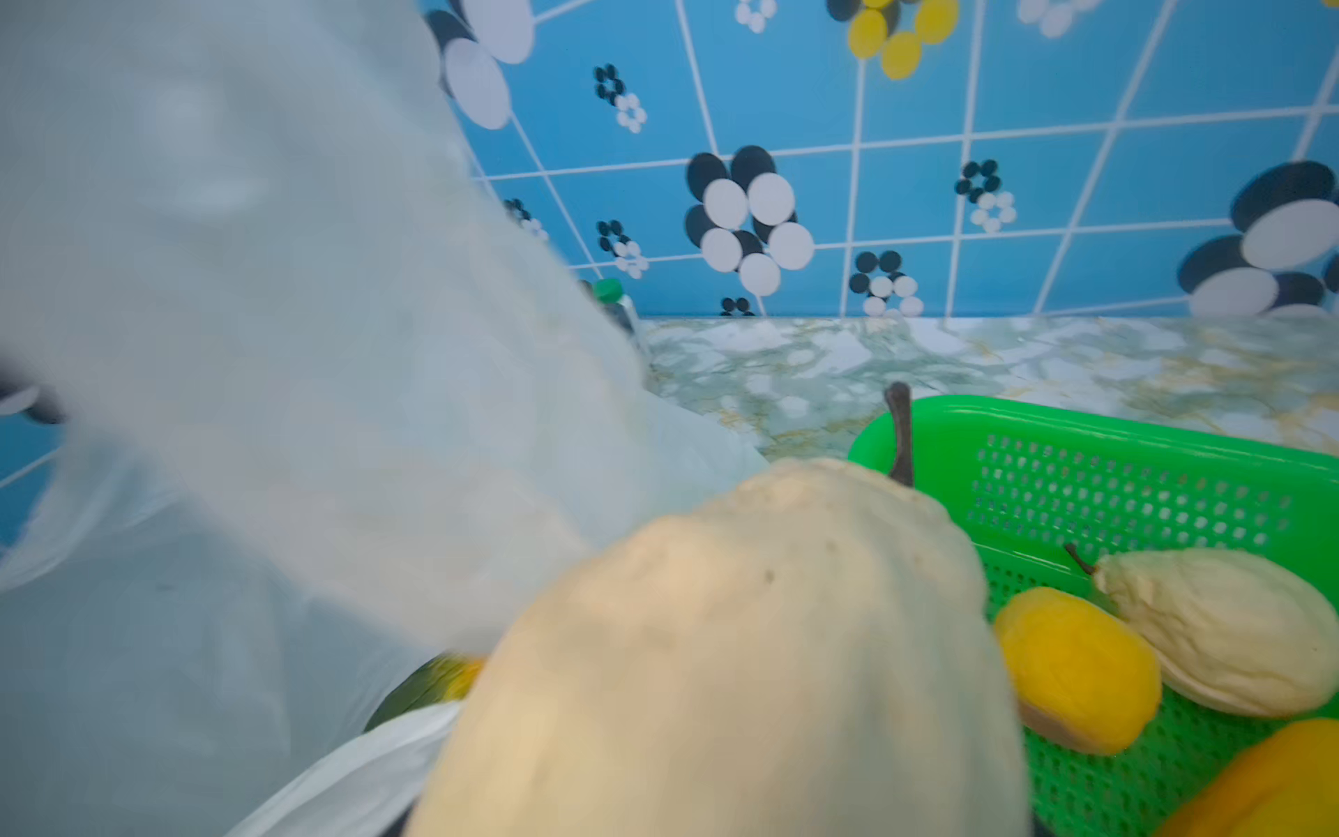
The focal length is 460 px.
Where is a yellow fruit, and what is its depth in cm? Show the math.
Position in the image: (1081, 664)
Edge pixels: (1035, 731), (1107, 614)
Size in pixels = sqrt((1107 - 1035)^2 + (731 - 614)^2) = 137 px
True size: about 6.5 cm
Distance = focal length * true size / size in pixels = 460 * 6.5 / 137 = 21.8 cm
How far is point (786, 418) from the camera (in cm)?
45.9
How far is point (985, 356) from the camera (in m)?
0.446
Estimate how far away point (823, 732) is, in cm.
5.4
